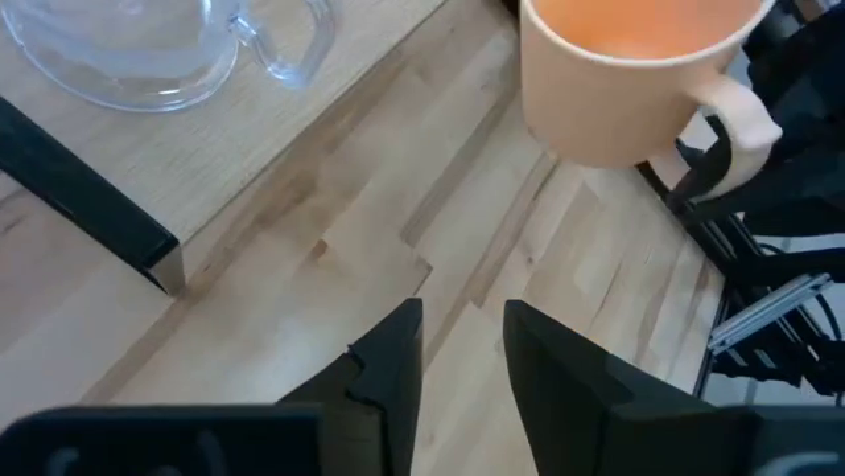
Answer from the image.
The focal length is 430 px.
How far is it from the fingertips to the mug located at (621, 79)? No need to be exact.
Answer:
The gap is 10 centimetres.
